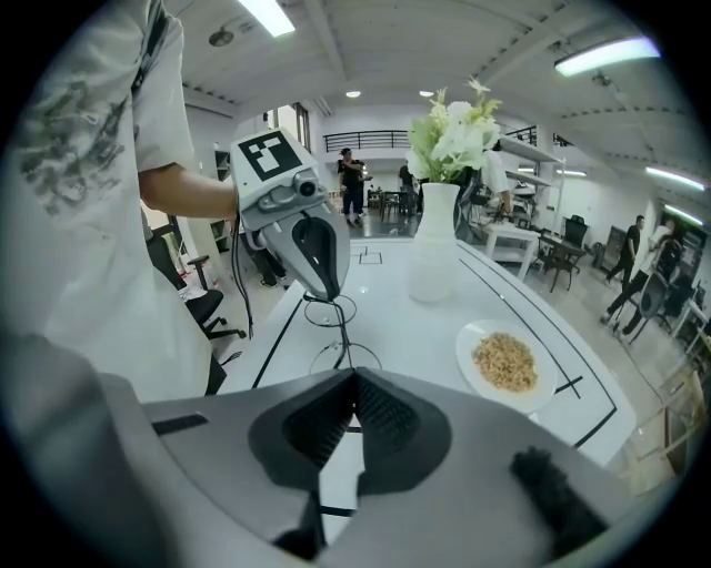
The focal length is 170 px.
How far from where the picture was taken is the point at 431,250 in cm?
25.5

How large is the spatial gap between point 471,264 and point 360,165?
315.1 cm

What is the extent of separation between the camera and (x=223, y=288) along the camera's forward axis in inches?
66.27

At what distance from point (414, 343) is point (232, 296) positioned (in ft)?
7.200

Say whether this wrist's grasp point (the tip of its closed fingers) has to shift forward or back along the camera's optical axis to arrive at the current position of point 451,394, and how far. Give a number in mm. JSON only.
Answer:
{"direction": "back", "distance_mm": 46}

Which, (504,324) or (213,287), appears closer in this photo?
(504,324)

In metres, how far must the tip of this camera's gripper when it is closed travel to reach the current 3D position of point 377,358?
0.117

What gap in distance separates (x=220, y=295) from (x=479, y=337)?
138.1 cm

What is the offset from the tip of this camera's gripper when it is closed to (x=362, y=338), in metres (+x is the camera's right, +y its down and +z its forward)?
(0.013, 0.028, 0.135)

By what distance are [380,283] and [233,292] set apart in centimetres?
216.0

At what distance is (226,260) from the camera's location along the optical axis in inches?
67.78

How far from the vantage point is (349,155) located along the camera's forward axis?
2.609 metres

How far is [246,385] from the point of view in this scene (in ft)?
0.569

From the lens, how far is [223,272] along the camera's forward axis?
1.622m

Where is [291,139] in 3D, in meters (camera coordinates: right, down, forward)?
(-0.074, -0.161, 0.143)

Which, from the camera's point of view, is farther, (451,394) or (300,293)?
(300,293)

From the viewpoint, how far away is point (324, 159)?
5.011 m

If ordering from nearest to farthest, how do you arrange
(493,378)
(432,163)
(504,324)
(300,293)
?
(493,378)
(432,163)
(504,324)
(300,293)

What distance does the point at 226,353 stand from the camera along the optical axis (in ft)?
3.504

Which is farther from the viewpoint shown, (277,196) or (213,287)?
(213,287)

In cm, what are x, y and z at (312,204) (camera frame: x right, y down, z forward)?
(-5.4, -9.5, 18.2)

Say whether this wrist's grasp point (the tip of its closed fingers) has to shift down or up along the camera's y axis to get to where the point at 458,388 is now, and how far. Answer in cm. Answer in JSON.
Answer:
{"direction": "down", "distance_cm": 6.9}

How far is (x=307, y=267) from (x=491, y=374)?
0.798 ft

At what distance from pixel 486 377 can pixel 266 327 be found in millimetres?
337

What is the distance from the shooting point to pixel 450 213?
0.762ft

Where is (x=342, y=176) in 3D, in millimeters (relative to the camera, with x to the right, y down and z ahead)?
(-310, -2100, 2909)

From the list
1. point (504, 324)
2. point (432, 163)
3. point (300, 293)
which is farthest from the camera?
point (300, 293)
